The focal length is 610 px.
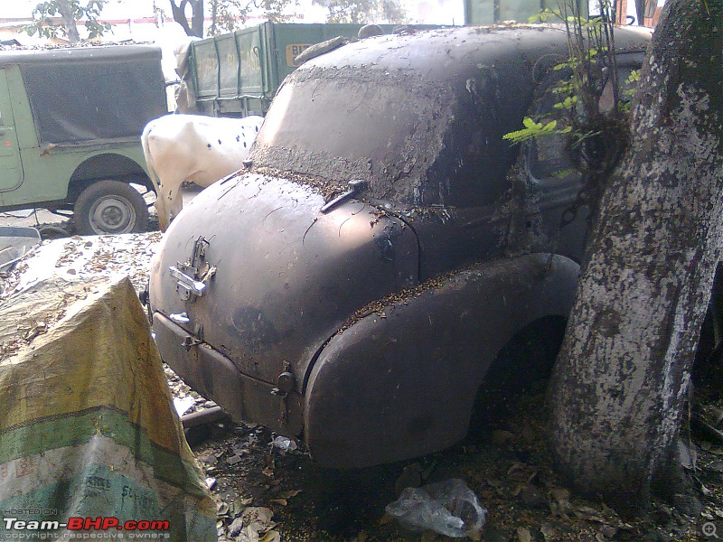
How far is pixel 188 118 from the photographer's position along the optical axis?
311 inches

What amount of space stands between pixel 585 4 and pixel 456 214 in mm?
4144

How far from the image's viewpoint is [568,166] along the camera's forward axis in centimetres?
318

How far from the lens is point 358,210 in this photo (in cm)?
288

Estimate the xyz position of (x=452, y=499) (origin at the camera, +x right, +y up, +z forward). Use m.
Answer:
(0.43, -1.09, 2.90)

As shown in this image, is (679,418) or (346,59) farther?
(346,59)

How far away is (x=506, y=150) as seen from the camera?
3078 mm

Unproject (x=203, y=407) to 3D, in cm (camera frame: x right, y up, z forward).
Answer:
(-103, -89, 397)

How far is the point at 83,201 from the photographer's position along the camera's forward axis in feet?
28.3

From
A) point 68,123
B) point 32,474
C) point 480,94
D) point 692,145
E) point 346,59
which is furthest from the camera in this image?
point 68,123

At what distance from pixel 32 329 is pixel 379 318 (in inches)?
50.6

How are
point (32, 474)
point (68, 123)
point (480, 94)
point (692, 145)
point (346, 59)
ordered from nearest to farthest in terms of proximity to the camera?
point (32, 474)
point (692, 145)
point (480, 94)
point (346, 59)
point (68, 123)

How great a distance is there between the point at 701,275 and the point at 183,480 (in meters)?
2.29

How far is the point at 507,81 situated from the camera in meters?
3.11

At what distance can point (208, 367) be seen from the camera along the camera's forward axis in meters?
3.03

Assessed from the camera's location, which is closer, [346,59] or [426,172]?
[426,172]

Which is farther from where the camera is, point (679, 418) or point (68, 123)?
point (68, 123)

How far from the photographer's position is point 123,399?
1.99 meters

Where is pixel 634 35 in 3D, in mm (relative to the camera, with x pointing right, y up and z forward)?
(1715, 1477, 3828)

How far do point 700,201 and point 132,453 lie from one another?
2.41 meters

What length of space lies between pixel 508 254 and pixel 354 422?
118 centimetres

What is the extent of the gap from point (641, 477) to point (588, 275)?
97 centimetres

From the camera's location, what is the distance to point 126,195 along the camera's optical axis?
886cm
